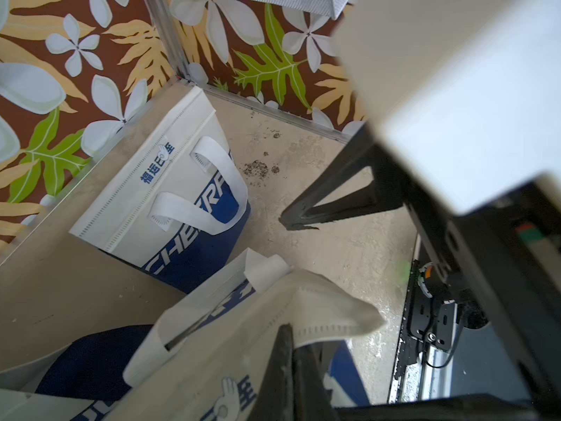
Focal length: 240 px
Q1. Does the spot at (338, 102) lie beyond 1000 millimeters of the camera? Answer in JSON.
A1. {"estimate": false}

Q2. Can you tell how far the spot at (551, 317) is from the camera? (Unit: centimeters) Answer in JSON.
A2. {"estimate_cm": 5.8}

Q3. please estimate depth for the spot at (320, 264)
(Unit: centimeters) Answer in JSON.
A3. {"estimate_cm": 45.3}

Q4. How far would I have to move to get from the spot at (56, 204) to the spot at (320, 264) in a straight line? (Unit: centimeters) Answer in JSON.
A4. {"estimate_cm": 56.9}

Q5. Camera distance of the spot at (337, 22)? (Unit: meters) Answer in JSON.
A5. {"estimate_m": 0.437}

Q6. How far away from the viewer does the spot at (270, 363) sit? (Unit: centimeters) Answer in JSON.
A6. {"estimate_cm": 7.5}

